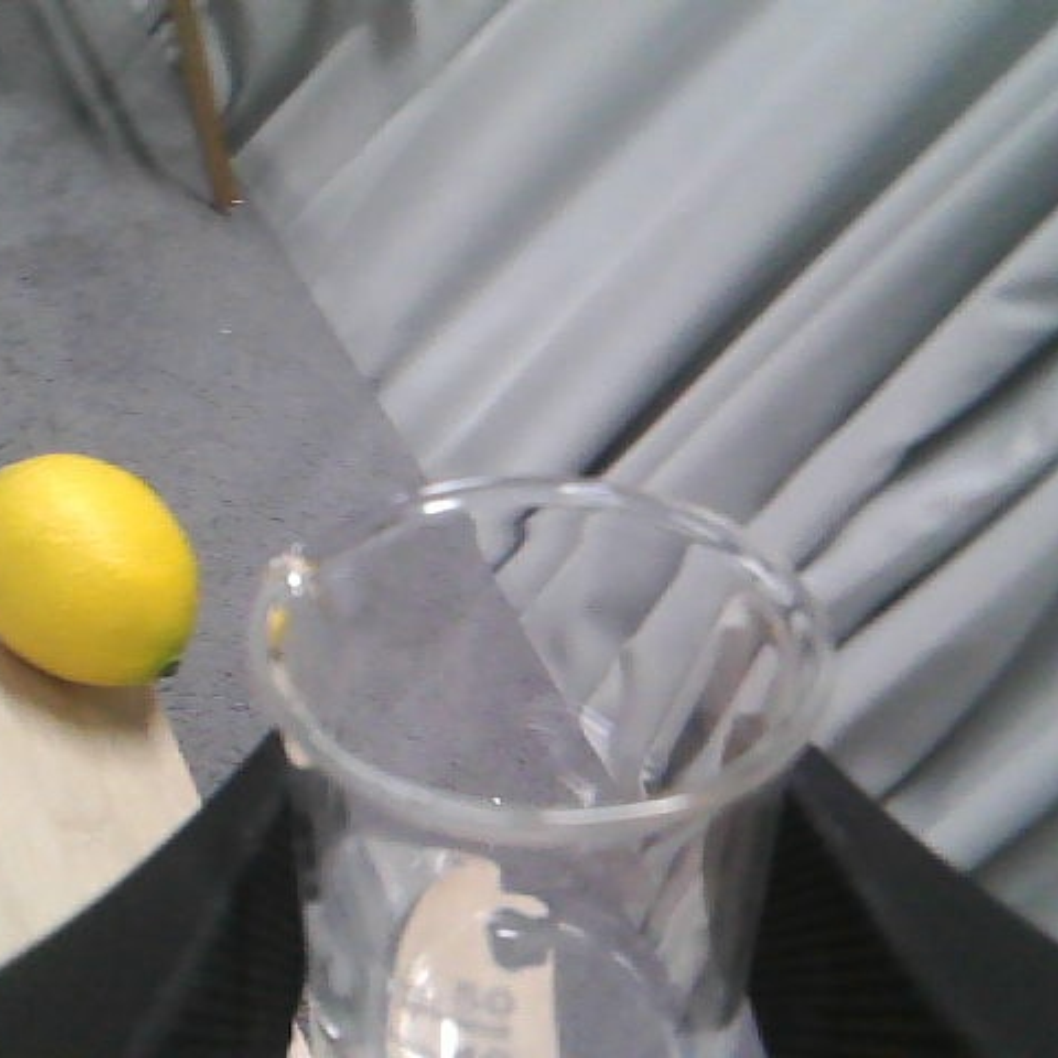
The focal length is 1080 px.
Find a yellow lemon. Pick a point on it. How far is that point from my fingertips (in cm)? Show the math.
Where the fingertips would meet: at (545, 798), depth: about 11.7 cm
Yellow lemon: at (78, 560), depth: about 33.5 cm
Forward = object depth - fingertip depth = 33.5 - 11.7 = 21.8 cm
Right of the fingertips: about -14.3 cm
Down from the fingertips: about -1.5 cm
Straight-line distance = sqrt(forward^2 + right^2 + down^2) = sqrt(21.8^2 + (-14.3)^2 + (-1.5)^2) = 26.1 cm
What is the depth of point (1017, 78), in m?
0.579
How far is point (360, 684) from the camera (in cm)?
10.1
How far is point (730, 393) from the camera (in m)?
0.641
